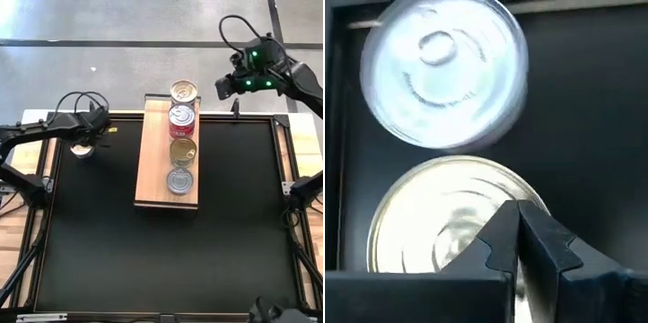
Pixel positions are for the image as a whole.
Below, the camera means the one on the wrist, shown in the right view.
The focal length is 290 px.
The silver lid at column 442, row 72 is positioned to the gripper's left.
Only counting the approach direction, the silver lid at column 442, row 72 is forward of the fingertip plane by 2in.
